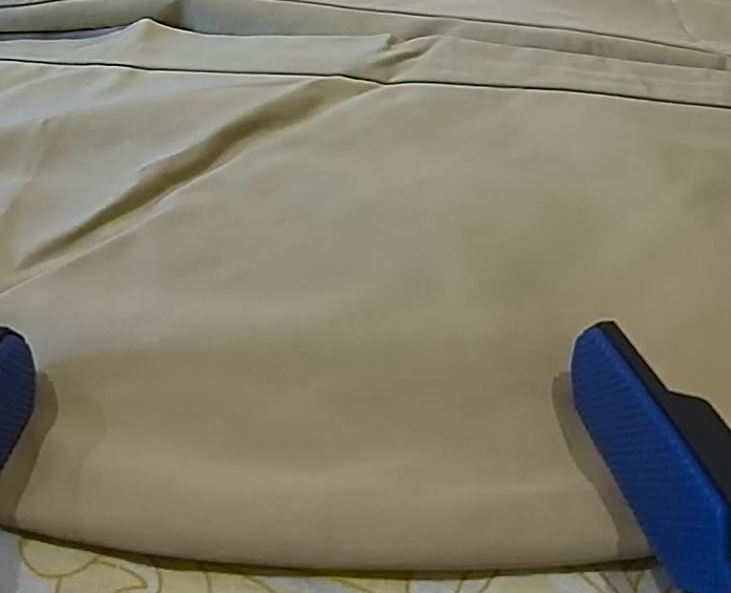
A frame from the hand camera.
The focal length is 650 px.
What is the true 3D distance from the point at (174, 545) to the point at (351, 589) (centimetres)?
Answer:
about 3 centimetres
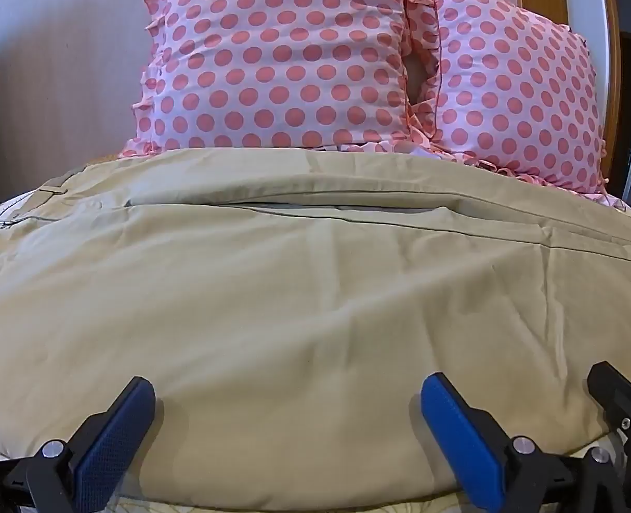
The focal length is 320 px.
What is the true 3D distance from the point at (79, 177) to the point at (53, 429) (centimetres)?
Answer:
about 41 centimetres
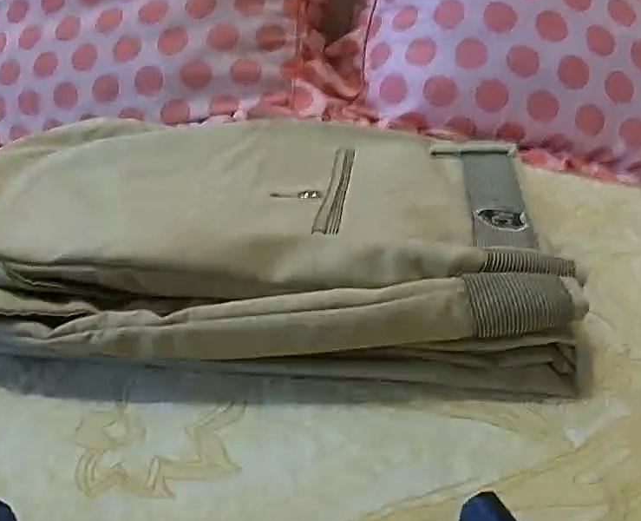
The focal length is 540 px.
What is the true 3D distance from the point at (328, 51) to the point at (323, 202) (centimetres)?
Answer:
about 34 centimetres
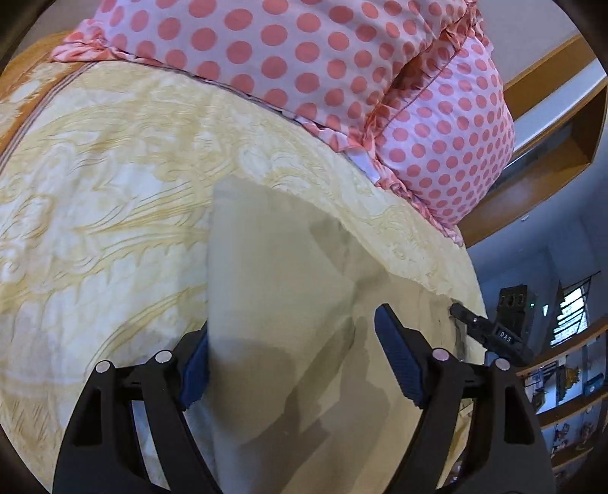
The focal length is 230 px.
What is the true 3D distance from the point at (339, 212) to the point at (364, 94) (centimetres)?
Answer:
about 19 centimetres
